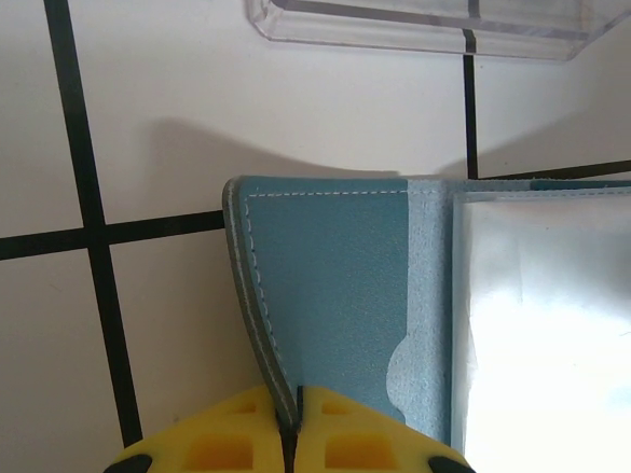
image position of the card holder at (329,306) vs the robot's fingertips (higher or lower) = higher
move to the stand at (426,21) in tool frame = 34 mm right / 78 mm up / 52 mm forward
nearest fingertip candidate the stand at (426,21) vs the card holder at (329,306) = card holder
